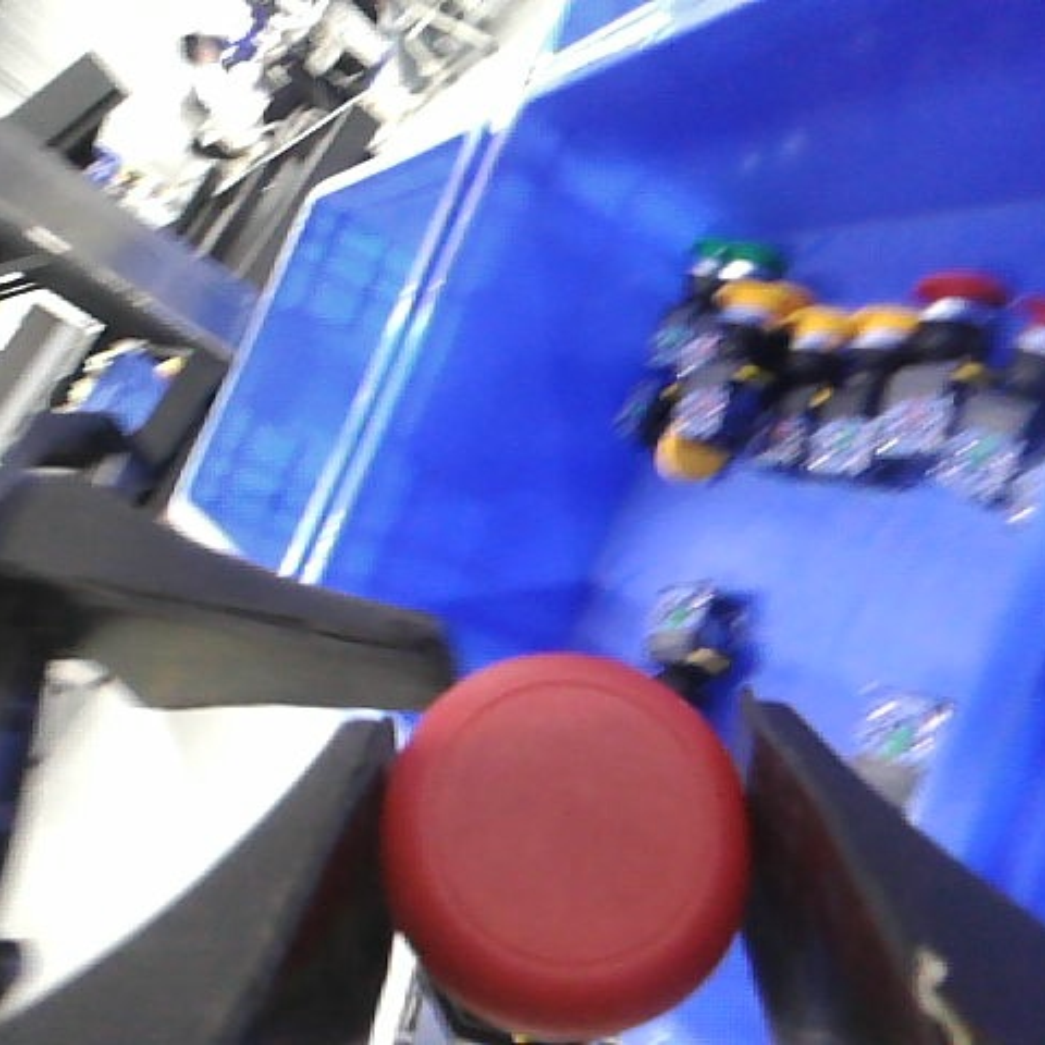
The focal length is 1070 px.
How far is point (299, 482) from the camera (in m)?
0.99
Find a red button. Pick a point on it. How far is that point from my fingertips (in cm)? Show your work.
Where the fingertips would meet: pixel (574, 792), depth ≈ 11.7 cm
Red button: pixel (569, 854), depth ≈ 10.3 cm
Forward = object depth − fingertip depth = 10.3 − 11.7 = -1.4 cm
Right of the fingertips ≈ -0.1 cm
Down from the fingertips ≈ 0.2 cm
Total distance = √(forward² + right² + down²) = √((-1.4)² + (-0.1)² + 0.2²) = 1.4 cm
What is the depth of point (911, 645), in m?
0.43
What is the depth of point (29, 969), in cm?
18.2
